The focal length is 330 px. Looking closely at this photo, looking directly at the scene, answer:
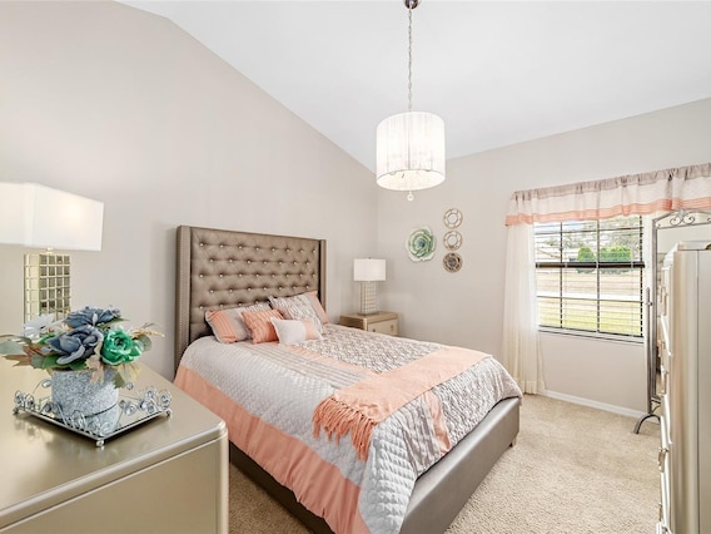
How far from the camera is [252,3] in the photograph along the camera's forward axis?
7.70 ft

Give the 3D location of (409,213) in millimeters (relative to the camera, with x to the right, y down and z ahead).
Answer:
(696, -680, 4251)

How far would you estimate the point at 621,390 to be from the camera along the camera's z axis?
2.91 meters

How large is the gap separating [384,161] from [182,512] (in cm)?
188

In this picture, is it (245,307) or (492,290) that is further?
(492,290)

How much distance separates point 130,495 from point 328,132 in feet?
12.1

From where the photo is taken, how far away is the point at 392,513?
48.8 inches

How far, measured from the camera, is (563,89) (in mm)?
2667

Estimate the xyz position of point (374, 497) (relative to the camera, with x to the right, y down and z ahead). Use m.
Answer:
(0.07, 0.86, 1.26)

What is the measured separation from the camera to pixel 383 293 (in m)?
4.55

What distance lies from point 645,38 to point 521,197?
4.75 ft

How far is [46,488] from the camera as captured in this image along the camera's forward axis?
1.98 ft

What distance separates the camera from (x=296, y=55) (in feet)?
9.05

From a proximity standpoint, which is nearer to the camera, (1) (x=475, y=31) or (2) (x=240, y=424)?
(2) (x=240, y=424)

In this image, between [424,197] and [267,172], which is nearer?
[267,172]

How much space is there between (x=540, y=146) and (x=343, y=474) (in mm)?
3374

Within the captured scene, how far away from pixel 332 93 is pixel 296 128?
0.60 m

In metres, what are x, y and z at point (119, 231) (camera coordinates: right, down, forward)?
(-1.68, -0.26, 2.41)

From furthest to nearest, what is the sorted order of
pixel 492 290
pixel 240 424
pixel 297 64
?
pixel 492 290
pixel 297 64
pixel 240 424

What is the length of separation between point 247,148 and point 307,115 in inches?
32.1

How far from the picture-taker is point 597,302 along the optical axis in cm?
308

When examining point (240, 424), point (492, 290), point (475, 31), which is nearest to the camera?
point (240, 424)

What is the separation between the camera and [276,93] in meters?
3.29
